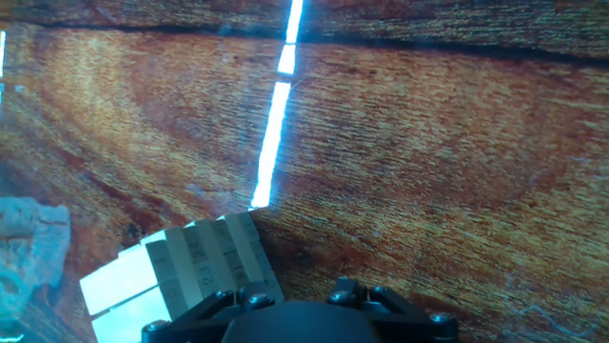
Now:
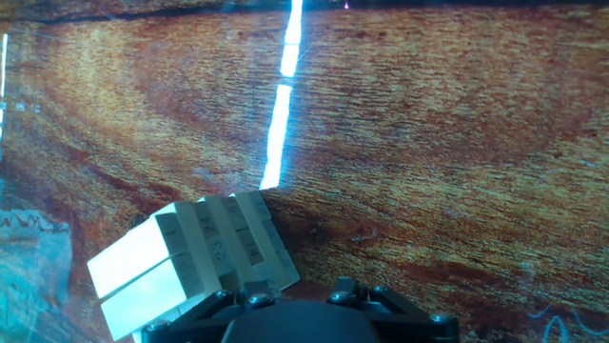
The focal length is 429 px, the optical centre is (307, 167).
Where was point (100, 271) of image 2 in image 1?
[91, 290]
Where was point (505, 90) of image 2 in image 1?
[487, 137]
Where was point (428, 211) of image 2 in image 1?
[409, 246]
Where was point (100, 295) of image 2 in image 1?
[90, 313]
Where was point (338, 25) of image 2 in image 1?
[330, 59]
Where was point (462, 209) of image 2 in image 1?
[441, 247]
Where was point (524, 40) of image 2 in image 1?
[507, 92]
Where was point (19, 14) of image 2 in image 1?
[17, 15]
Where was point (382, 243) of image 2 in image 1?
[364, 272]
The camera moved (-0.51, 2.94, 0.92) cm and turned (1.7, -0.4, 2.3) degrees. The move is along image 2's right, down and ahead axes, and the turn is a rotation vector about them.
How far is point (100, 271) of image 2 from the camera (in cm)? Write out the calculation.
Match in image 1: (91, 290)
Lens distortion: small
Without the rotation = (91, 290) rotated by (-1.7, 0.4, -2.3) degrees = (98, 312)
Parallax in y = 312 − 271 = 41 px
Pixels from centre = 312 − 167 = 145 px
Depth = (focal length × move down − pixels from centre × move ahead) / parallax = (429 × 2.94 − 145 × 0.92) / 41 = (1261.26 − 133.4) / 41 = 1127.86 / 41 = 27.5 cm
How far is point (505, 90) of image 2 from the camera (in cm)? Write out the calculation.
Match in image 1: (487, 137)
Lens distortion: small
Without the rotation = (487, 137) rotated by (-1.7, 0.4, -2.3) degrees = (489, 142)
Parallax in y = 142 − 90 = 52 px
Pixels from centre = 142 − 167 = -25 px
Depth = (focal length × move down − pixels from centre × move ahead) / parallax = (429 × 2.94 − (-25) × 0.92) / 52 = (1261.26 − (-23)) / 52 = 1284.26 / 52 = 24.7 cm
